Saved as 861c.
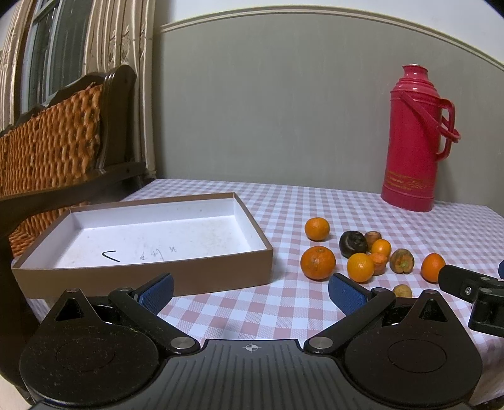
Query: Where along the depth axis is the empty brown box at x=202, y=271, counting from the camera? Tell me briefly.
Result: 23.0 centimeters, roughly.
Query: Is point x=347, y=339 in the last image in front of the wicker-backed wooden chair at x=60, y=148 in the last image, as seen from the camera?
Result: Yes.
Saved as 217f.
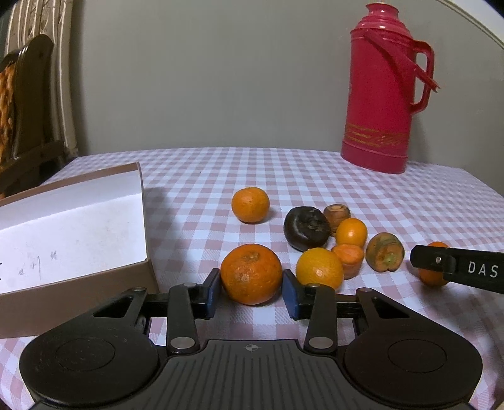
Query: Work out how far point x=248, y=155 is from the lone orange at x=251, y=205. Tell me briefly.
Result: Close to 25.2 centimeters.
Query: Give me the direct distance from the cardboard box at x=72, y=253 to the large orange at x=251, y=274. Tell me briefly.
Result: ~18.7 centimeters
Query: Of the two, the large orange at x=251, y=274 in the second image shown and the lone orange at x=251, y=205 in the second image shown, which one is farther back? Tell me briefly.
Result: It's the lone orange.
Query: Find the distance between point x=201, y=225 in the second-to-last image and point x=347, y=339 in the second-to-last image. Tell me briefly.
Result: Around 36.1 centimeters.
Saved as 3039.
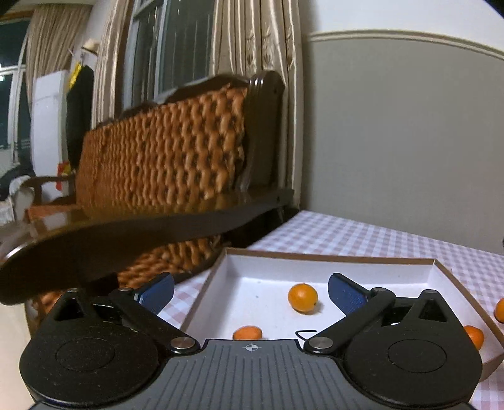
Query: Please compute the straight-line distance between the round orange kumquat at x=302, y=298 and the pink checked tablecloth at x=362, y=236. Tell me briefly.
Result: Roughly 31.0 centimeters in a straight line.
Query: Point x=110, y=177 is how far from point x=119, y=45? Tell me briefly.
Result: Roughly 121.6 centimeters in a straight line.
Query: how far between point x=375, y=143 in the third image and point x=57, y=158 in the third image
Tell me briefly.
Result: Roughly 276.9 centimeters.
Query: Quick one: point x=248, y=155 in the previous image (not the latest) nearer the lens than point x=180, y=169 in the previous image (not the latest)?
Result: No.
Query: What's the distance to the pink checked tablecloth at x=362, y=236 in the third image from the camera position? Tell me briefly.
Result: Around 48.6 centimeters.
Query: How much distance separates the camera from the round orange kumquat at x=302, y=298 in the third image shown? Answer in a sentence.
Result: The camera is 24.7 centimeters from the round orange kumquat at x=302, y=298 in the third image shown.
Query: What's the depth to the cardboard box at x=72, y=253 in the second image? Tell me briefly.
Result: That's 18.4 centimeters.
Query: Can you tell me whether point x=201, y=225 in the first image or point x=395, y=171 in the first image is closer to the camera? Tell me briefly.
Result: Point x=201, y=225 in the first image is closest.
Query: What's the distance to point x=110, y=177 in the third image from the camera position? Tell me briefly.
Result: 98.0 centimeters or so.
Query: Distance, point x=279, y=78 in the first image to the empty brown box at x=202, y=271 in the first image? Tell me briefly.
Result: Estimated: 57.8 centimeters.
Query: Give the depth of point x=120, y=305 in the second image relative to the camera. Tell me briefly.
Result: 8.2 centimeters.
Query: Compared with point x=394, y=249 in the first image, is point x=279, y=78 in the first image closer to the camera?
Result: No.
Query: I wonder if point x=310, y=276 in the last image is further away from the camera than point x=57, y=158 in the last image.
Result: No.
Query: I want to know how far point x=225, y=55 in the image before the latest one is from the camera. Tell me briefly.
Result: 43.6 centimeters from the camera.
